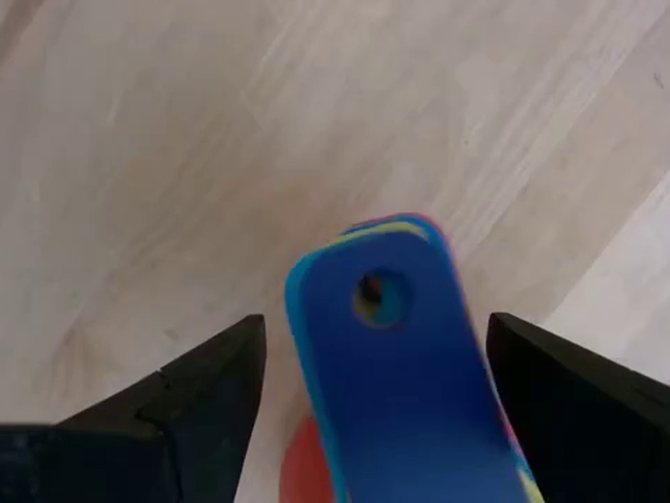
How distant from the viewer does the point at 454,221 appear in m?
0.152

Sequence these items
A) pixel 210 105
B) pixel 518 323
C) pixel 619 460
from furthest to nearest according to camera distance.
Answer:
pixel 210 105 > pixel 518 323 > pixel 619 460

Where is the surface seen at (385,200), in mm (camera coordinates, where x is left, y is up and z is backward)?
(-16, 16, -143)

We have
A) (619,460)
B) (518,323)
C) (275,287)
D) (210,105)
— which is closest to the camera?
(619,460)

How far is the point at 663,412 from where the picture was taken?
6.0 cm

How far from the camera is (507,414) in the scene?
95 mm

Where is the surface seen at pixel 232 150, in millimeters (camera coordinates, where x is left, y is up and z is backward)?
(29, 28, -126)

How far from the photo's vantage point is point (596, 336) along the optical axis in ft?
0.607

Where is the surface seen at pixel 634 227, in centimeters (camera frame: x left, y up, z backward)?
(-11.6, 0.9, -17.4)

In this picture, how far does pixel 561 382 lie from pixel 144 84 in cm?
11.6

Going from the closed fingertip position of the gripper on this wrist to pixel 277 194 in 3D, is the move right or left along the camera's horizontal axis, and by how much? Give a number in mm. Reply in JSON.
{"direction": "left", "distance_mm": 27}

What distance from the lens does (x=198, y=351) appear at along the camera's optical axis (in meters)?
0.082

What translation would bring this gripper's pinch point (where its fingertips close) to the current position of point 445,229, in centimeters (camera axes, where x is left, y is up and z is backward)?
(-2.7, 2.7, -4.3)

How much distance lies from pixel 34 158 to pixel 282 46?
7.1 centimetres

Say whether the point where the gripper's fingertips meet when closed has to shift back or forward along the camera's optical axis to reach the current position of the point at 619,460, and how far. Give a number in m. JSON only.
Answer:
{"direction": "back", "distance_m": 0.045}

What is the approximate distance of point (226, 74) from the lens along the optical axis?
120 mm

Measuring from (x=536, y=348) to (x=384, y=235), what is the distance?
38 millimetres

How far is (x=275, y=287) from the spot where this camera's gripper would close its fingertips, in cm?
4.4

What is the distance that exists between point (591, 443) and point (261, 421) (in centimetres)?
11.1

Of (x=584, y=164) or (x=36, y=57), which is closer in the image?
(x=36, y=57)

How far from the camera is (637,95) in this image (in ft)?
0.515

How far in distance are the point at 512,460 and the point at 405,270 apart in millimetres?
47

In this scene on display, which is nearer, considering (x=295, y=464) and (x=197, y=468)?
(x=197, y=468)

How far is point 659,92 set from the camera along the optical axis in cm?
15.9

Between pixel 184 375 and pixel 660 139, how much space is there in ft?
0.597

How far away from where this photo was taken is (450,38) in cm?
13.4

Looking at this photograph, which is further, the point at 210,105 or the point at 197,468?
the point at 210,105
